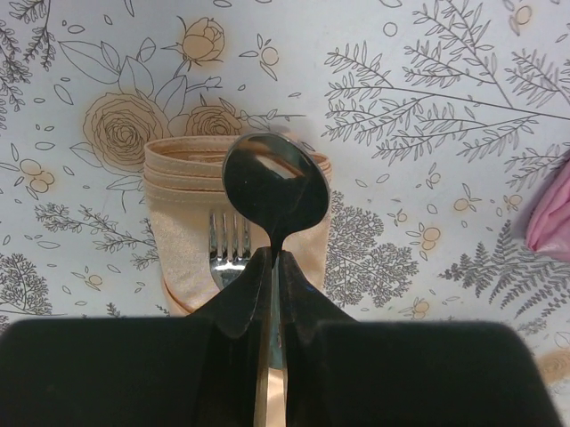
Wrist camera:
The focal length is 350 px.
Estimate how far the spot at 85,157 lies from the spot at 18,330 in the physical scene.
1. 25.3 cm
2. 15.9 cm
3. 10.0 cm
2

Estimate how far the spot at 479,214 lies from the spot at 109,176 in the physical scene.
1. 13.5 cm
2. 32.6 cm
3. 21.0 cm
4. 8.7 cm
3

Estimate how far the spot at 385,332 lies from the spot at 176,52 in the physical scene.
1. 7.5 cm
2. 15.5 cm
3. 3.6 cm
2

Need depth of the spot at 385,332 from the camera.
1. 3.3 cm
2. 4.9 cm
1

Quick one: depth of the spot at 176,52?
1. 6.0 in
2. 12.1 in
1

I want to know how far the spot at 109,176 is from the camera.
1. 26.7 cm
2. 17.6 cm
2

